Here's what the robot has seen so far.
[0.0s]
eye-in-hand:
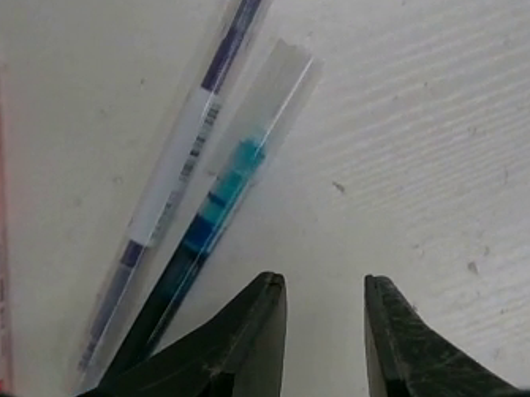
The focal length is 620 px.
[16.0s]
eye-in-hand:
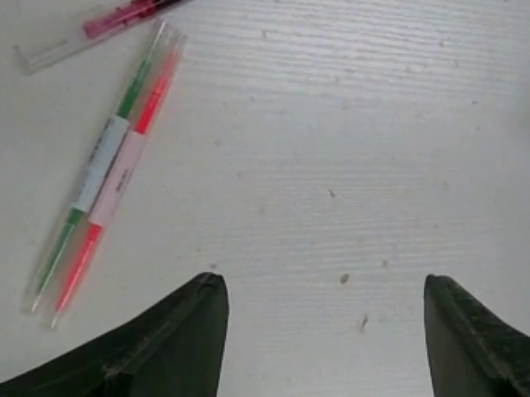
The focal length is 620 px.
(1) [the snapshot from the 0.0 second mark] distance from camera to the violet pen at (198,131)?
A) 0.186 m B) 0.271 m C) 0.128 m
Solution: A) 0.186 m
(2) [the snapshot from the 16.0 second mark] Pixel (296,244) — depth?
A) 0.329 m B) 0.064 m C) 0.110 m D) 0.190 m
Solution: A) 0.329 m
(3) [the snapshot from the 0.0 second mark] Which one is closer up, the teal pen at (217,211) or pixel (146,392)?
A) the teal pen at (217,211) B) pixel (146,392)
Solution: B) pixel (146,392)
